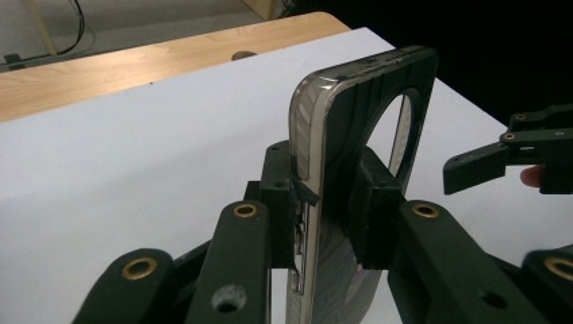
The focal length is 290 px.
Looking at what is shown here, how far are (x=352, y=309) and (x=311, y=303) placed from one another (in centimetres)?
5.9

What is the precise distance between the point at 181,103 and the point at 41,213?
16.3 centimetres

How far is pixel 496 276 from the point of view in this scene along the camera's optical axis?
0.172ft

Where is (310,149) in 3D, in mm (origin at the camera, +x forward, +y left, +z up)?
(78, -7, 3)

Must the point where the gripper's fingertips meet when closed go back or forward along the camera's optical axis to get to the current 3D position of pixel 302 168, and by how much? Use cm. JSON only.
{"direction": "back", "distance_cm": 3.1}

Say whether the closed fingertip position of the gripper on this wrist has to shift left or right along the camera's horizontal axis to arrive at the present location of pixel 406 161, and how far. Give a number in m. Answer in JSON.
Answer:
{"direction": "right", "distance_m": 0.043}

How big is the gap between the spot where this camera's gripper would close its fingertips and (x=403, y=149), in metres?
0.044

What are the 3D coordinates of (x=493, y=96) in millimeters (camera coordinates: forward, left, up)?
(694, -500, 155)

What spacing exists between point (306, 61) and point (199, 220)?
284 mm

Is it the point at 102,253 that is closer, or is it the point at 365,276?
the point at 365,276

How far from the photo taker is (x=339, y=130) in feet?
0.254

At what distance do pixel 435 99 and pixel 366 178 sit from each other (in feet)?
1.367

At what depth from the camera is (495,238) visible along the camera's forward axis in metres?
0.296

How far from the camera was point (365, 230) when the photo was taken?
0.081 m

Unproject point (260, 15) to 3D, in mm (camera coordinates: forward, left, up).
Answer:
(1865, 159, 934)

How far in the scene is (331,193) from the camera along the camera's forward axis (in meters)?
0.085

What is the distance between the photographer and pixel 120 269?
0.058 meters

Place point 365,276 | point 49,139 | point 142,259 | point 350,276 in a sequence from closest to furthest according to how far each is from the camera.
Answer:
point 142,259 < point 350,276 < point 365,276 < point 49,139

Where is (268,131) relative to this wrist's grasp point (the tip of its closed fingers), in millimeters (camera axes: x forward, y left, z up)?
(211, 29, 39)

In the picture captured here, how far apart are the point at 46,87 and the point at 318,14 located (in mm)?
465

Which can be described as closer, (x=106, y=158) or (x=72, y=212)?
(x=72, y=212)

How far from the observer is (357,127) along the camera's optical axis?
83 mm

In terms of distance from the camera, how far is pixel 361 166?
0.088 meters

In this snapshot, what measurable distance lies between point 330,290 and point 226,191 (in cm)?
17.8

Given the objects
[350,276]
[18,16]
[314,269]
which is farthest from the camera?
[18,16]

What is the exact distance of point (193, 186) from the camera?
0.263m

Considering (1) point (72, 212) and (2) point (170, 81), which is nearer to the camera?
(1) point (72, 212)
